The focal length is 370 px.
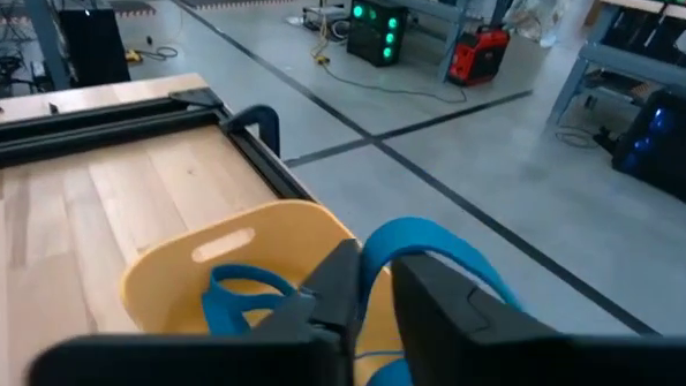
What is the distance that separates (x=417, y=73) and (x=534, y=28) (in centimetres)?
181.1

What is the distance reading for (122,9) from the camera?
389.6 centimetres

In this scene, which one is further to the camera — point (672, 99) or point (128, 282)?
point (672, 99)

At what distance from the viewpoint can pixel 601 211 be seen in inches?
74.01

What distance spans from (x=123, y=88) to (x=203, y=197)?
0.318m

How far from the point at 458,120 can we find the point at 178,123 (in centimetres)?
231.9

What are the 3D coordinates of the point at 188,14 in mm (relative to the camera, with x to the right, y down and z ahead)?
(-1690, -1952, 4058)

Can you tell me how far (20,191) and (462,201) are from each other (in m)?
1.726

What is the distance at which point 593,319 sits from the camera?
4.462 ft

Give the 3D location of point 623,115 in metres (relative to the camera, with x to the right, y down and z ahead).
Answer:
(1.878, -0.517, 2.553)

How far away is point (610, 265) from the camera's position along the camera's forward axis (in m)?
1.582

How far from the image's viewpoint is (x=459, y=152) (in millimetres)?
2200

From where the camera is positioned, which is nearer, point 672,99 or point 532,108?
point 672,99

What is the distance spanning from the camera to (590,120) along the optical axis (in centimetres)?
269.3

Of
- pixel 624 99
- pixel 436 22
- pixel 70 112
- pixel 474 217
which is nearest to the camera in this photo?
pixel 70 112

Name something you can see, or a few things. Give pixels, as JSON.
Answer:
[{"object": "blue rubber band", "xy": [424, 246]}]

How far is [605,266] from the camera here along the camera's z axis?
157.9 cm

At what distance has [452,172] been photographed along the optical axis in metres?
2.035
